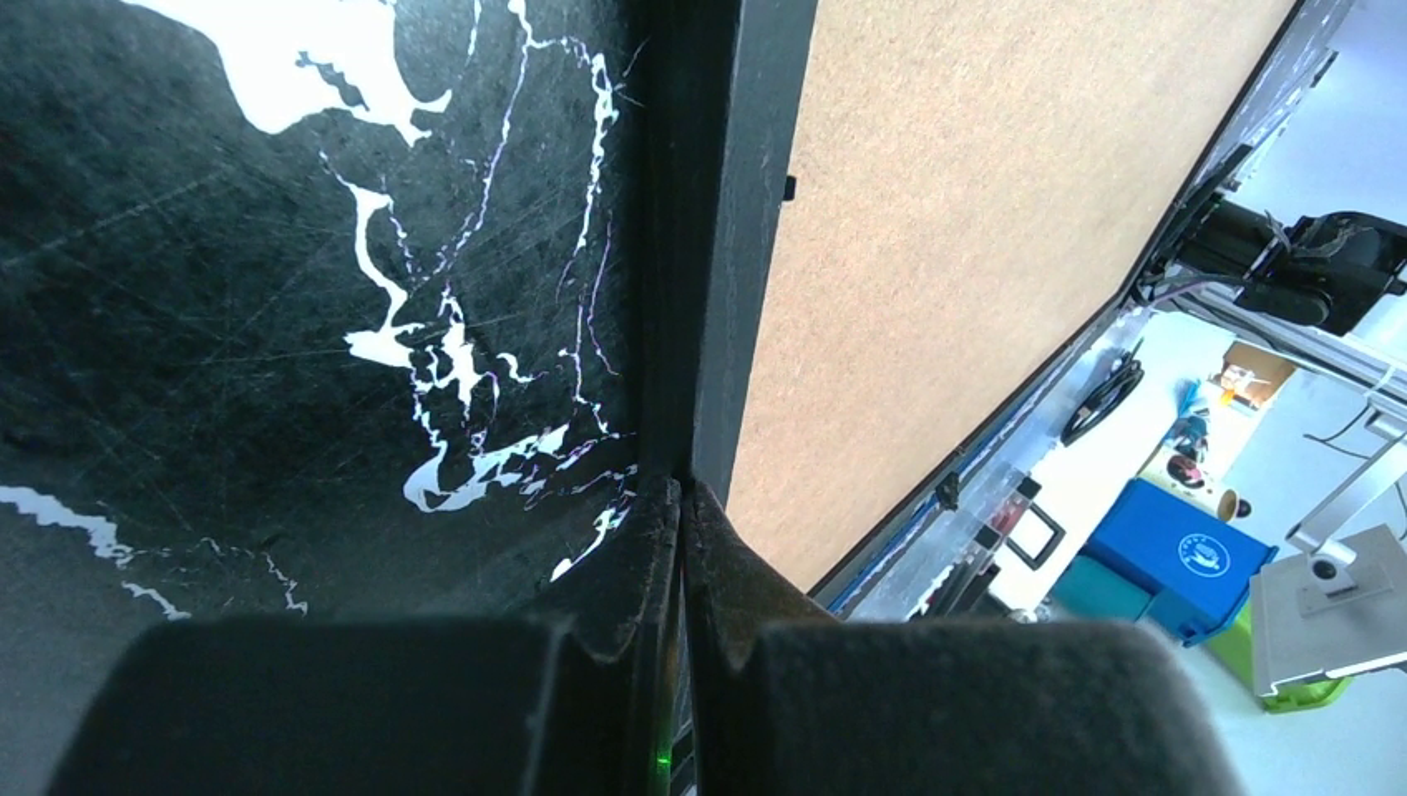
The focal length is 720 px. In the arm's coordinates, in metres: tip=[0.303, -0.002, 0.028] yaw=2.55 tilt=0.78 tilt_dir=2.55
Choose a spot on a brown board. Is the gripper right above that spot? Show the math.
Brown board: pixel (1009, 123)
Spot straight below the gripper: (647, 463)
Gap right in the picture ≈ 0.128 m
Gap up in the picture ≈ 0.030 m
Picture right, in the arm's axes = (cos(yaw), sin(yaw)) = (cos(2.55), sin(2.55)) = (-0.830, 0.558)
Picture up, in the arm's axes = (-sin(yaw), cos(yaw)) = (-0.558, -0.830)
Move = gap right · picture right + gap up · picture up = 0.128 · (-0.830, 0.558) + 0.030 · (-0.558, -0.830) = (-0.123, 0.047) m
Target = tip + move = (0.303, -0.002) + (-0.123, 0.047) = (0.180, 0.045) m
Distance to move = √((-0.123)² + 0.047²) = 0.132 m
Lined up (within 0.02 m)? 0.132 ≥ 0.02, so no
